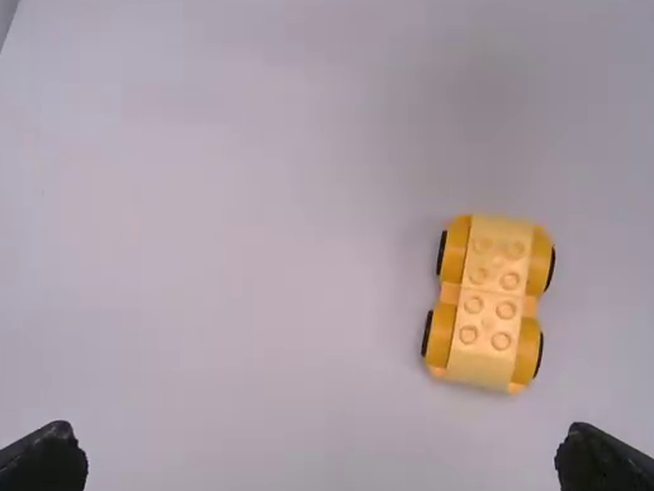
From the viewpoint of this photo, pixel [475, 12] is 35 centimetres away.
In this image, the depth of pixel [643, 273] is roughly 28 centimetres.
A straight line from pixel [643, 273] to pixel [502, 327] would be 10 centimetres long.
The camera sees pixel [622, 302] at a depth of 28 centimetres.
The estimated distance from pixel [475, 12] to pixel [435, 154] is 11 centimetres.
